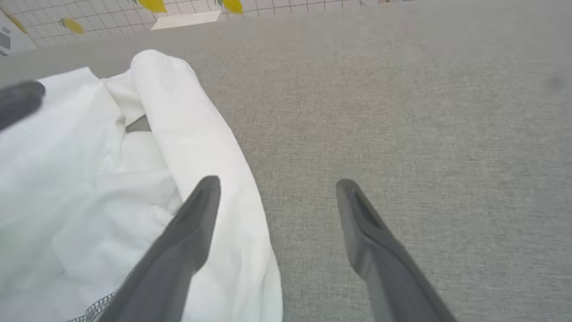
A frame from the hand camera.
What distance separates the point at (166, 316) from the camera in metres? 0.064 meters
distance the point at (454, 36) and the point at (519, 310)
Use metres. 0.238 meters
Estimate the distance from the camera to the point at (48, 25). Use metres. 0.979 meters
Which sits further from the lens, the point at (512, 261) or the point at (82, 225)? the point at (82, 225)
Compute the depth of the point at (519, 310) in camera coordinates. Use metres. 0.152 meters
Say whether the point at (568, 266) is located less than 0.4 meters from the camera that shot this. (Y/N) Y
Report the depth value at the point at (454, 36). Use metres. 0.286 meters
